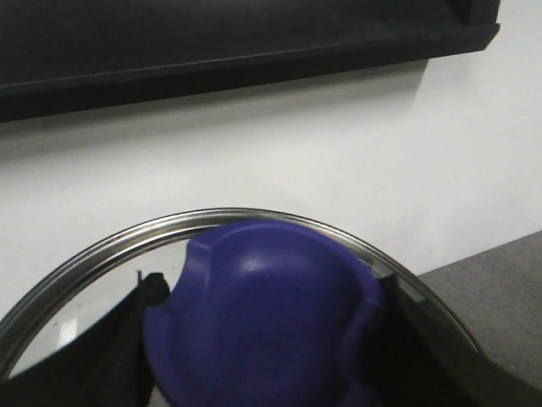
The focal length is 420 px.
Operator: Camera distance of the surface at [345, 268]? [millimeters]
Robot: 113 mm
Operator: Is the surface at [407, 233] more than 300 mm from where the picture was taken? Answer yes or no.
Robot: yes
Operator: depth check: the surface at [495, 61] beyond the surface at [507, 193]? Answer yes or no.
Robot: no
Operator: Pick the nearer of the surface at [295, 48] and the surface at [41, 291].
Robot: the surface at [41, 291]
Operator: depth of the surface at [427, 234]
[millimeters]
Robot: 546 mm
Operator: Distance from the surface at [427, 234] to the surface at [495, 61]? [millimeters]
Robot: 220 mm
